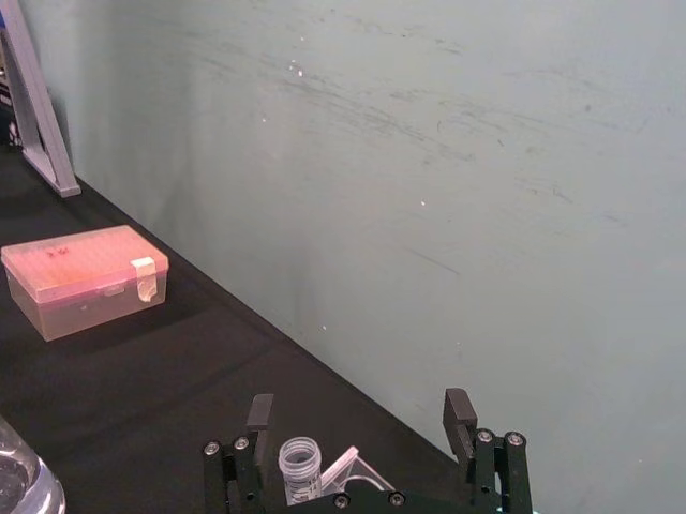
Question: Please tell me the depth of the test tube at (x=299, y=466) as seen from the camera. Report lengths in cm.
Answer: About 18.0 centimetres

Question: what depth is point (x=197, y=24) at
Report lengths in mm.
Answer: About 927 millimetres

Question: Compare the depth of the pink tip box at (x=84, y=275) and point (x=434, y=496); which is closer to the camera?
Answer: Point (x=434, y=496)

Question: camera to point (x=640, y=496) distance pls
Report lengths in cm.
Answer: About 62.2 centimetres

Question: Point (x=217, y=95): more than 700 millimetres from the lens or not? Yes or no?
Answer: Yes

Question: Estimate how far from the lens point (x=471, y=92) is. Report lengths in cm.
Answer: About 61.5 centimetres

